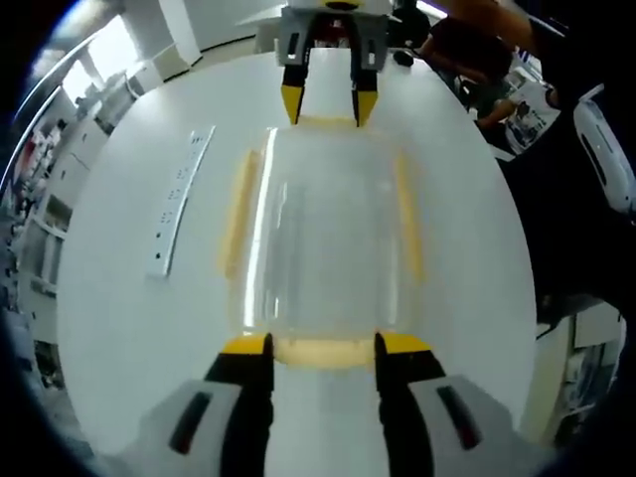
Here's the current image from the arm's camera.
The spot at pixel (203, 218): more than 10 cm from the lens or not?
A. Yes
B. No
A
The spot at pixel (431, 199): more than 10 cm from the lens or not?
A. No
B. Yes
B
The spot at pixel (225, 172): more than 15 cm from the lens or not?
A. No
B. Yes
B
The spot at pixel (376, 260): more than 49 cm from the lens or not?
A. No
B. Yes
A
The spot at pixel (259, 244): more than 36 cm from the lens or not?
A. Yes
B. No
B
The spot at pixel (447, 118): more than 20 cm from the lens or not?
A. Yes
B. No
A
